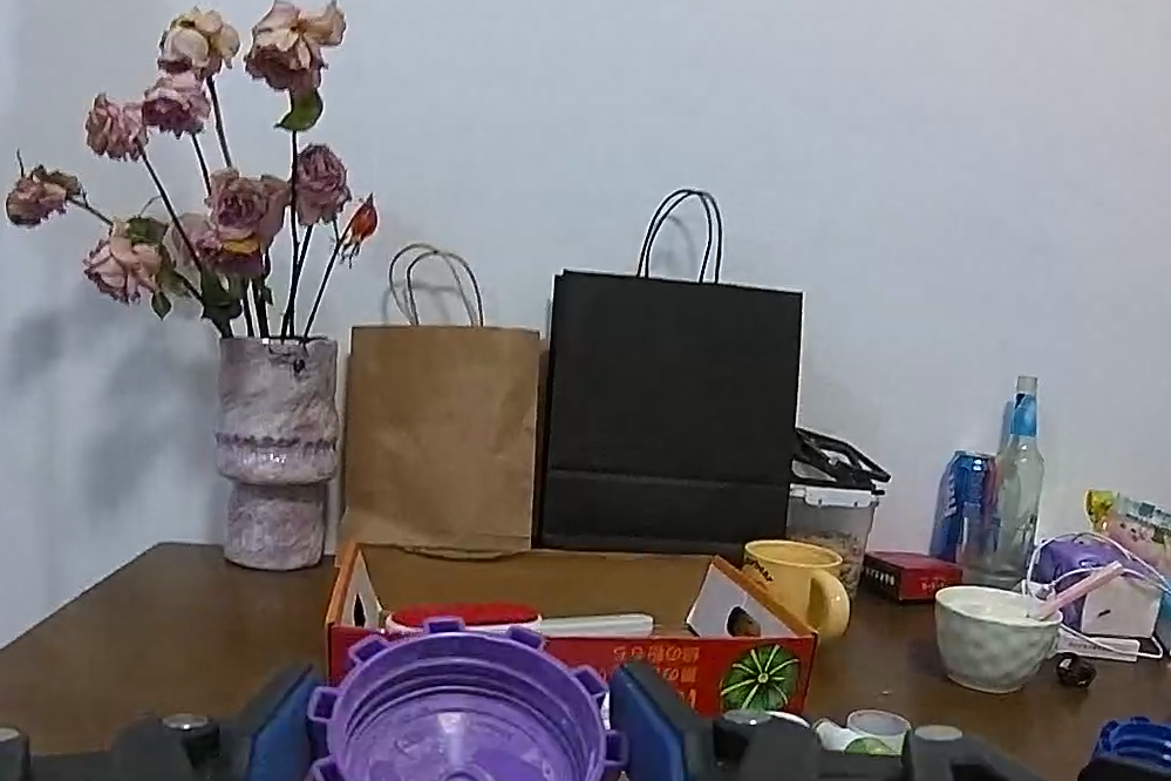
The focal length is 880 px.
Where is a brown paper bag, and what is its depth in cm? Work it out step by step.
Pixel: (438, 400)
Edges: (346, 393), (537, 402)
Size in the image = √((537 − 346)² + (402 − 393)²) = 191 px
Actual size ≈ 20.9 cm
Depth = focal length × actual size ÷ size in the image = 880 × 20.9 ÷ 191 = 96.3 cm
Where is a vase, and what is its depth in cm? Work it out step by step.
Pixel: (276, 427)
Edges: (216, 453), (338, 453)
Size in the image = 338 − 216 = 122 px
Actual size ≈ 12.7 cm
Depth = focal length × actual size ÷ size in the image = 880 × 12.7 ÷ 122 = 91.6 cm
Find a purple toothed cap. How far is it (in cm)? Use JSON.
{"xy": [471, 760], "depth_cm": 14.2}
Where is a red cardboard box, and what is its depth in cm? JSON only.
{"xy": [724, 644], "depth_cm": 55.3}
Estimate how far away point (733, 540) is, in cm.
86.9
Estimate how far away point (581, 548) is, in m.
0.880
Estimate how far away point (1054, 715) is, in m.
0.569
